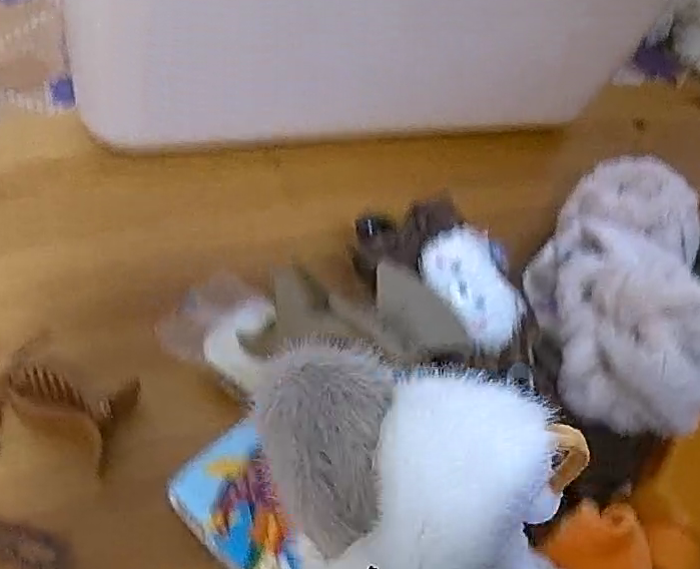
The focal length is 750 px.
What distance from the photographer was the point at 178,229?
0.316m

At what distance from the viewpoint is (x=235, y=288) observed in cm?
30.9

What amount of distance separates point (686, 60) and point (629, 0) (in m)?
0.208

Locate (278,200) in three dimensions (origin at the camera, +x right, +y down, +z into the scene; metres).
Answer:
(-0.032, -0.038, 0.336)

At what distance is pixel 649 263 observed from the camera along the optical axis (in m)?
0.279

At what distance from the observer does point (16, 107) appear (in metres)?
0.331

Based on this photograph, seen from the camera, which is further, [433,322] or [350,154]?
[350,154]

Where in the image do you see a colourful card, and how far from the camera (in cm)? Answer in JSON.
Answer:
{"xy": [250, 529], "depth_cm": 25.1}

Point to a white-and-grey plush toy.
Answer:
(400, 459)

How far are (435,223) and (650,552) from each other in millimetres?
153

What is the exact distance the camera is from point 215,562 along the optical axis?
9.68 inches

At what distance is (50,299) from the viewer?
28.5 centimetres

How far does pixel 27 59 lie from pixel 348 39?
0.570 feet

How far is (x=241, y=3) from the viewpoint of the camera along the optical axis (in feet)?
0.871

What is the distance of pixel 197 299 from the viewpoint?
0.302 metres

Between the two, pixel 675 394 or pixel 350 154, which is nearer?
pixel 675 394

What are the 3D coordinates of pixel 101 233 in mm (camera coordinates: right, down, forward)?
(-105, -25, 306)

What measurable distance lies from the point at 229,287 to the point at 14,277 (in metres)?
0.091
